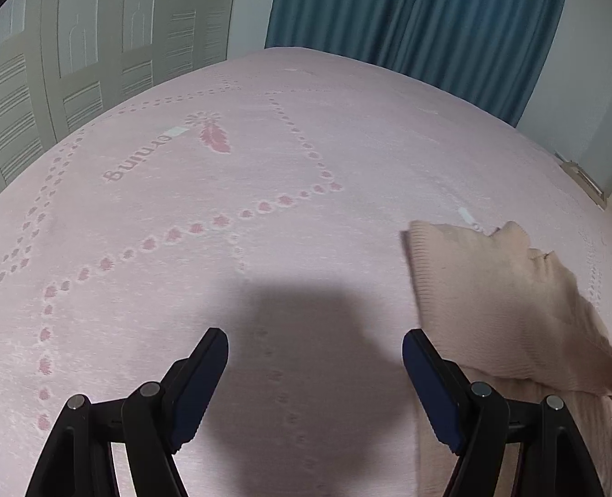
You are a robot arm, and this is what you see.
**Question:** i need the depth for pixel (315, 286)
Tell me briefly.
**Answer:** Judging by eye, pixel (315, 286) is 8.7 in from the camera.

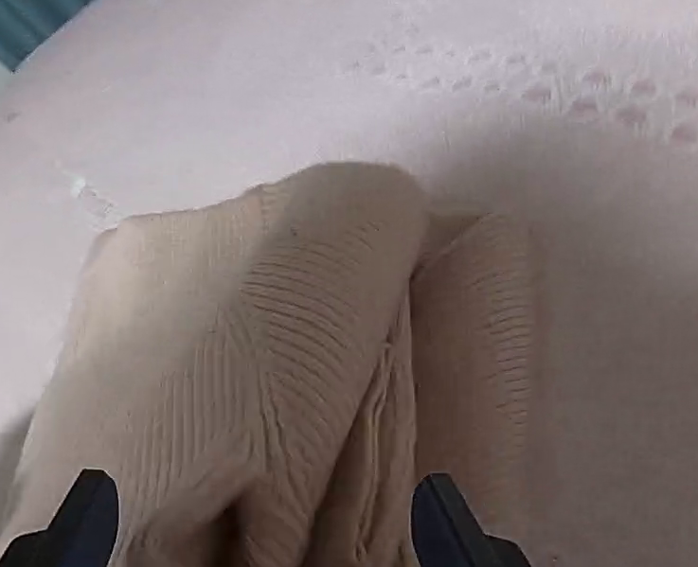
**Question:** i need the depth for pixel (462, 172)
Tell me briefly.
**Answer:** Judging by eye, pixel (462, 172) is 10.0 in from the camera.

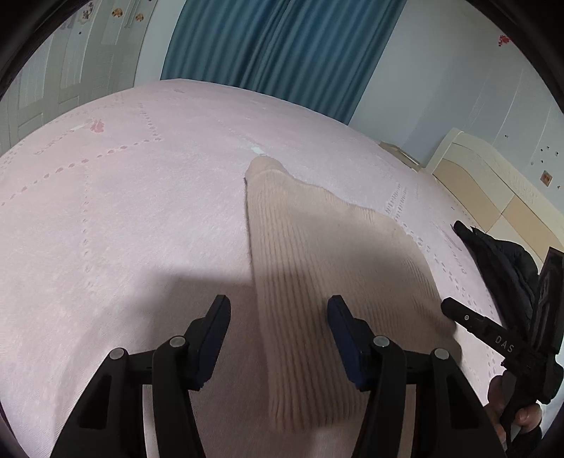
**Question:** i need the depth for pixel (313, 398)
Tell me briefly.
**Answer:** Judging by eye, pixel (313, 398) is 3.5 in from the camera.

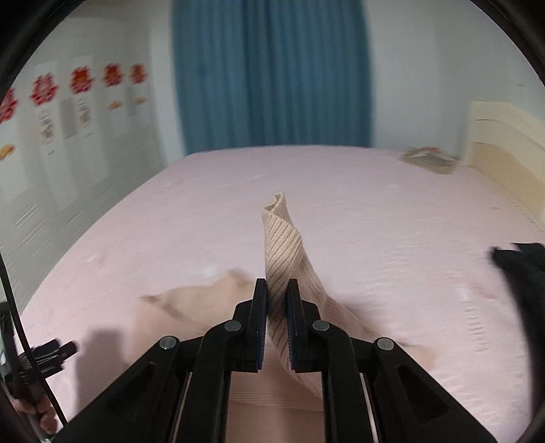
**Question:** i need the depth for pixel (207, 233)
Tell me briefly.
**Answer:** Judging by eye, pixel (207, 233) is 20.4 in from the camera.

